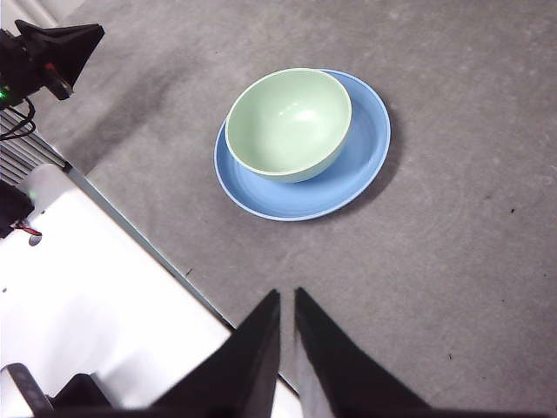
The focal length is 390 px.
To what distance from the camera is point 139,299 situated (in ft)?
1.40

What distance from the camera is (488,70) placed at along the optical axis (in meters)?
0.44

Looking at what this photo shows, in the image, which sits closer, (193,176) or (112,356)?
(112,356)

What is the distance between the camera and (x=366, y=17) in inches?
20.58

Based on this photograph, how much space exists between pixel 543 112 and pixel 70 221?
554mm

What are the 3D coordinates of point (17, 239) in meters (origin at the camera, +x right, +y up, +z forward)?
(-0.343, -0.041, 0.505)

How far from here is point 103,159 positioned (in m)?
0.53

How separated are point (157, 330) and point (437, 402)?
0.27 m

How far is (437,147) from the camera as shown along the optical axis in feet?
1.36

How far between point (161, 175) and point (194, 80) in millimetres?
153

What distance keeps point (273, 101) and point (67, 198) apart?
299mm

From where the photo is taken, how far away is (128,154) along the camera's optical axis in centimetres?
52.4

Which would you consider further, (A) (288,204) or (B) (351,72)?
(B) (351,72)

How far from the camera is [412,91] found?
1.487 feet

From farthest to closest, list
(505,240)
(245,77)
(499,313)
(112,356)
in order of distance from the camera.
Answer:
(245,77), (112,356), (505,240), (499,313)

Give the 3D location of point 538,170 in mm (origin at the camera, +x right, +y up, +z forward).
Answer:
(242, 36, 378)

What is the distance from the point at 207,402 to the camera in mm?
68
